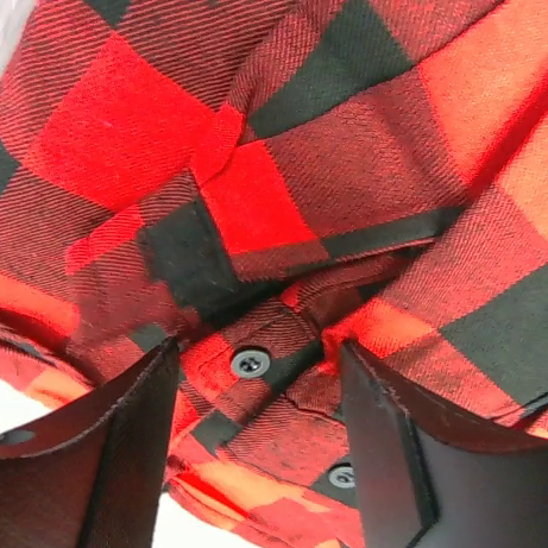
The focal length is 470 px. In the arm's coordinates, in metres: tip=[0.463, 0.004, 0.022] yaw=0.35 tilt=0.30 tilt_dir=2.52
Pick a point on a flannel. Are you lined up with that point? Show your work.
Flannel: pixel (413, 178)
Where the gripper would land: (262, 345)
Gap right in the picture ~ 0.035 m
Gap up in the picture ~ 0.061 m
Picture right, in the arm's axes = (cos(yaw), sin(yaw)) = (cos(0.35), sin(0.35)) = (0.939, 0.343)
Picture up, in the arm's axes = (-sin(yaw), cos(yaw)) = (-0.343, 0.939)
Move = gap right * picture right + gap up * picture up = 0.035 * (0.939, 0.343) + 0.061 * (-0.343, 0.939) = (0.012, 0.069) m
Goal = tip + move = (0.463, 0.004) + (0.012, 0.069) = (0.475, 0.073) m
Distance to move = sqrt(0.012**2 + 0.069**2) = 0.070 m
Lined up (within 0.02 m)? 0.070 >= 0.02, so no
